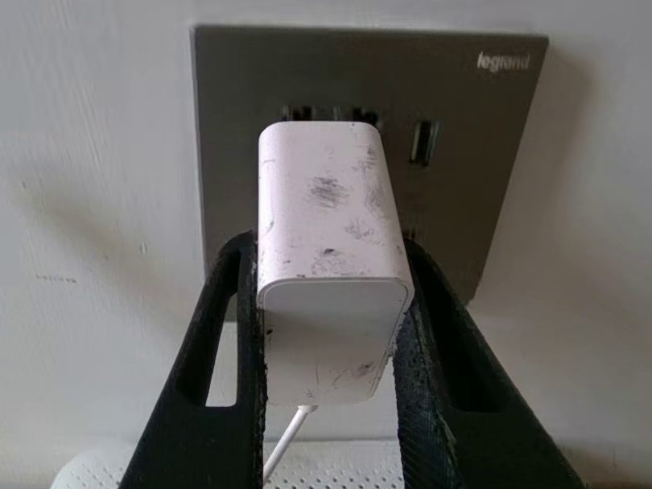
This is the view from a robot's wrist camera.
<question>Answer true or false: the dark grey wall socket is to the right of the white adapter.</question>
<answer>true</answer>
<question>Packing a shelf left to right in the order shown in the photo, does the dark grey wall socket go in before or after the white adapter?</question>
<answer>after</answer>
